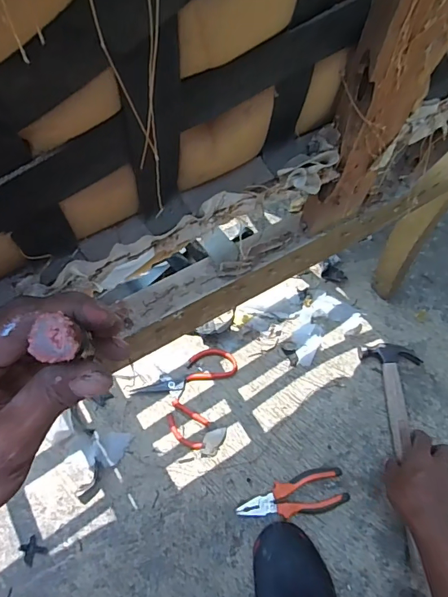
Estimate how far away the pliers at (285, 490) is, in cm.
63.1
